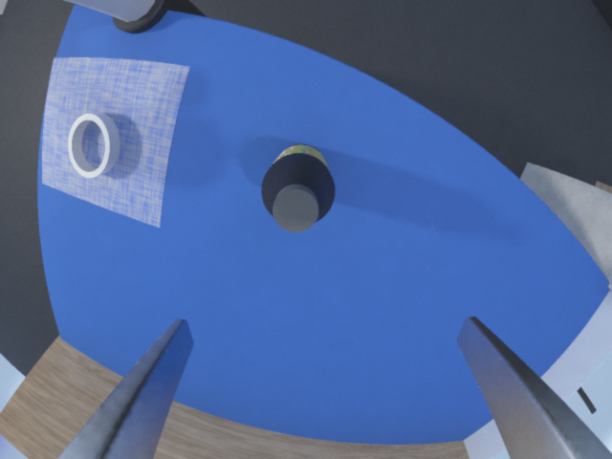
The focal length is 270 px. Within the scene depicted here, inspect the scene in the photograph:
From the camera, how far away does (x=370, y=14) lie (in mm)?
727

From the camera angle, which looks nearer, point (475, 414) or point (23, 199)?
point (475, 414)

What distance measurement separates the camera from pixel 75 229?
354mm

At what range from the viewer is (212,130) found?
300 mm

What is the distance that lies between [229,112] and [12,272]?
2.545 m

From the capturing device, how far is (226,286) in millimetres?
388

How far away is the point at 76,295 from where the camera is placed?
0.413 metres

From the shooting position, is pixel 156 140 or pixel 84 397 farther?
pixel 84 397

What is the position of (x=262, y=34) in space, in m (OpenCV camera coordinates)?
(-0.051, -0.228, 0.254)

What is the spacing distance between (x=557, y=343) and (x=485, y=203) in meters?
0.633

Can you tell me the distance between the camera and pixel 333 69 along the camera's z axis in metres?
0.272

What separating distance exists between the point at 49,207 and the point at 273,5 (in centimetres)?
92.4

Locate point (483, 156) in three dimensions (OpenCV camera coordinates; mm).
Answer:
(246, -102, 306)

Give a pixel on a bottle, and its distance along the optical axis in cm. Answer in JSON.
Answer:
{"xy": [298, 198], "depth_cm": 17.0}

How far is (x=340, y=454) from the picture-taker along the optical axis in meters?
0.577

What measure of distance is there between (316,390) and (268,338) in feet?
0.620

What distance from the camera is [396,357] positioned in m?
0.453

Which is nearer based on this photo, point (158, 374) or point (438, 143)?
point (158, 374)
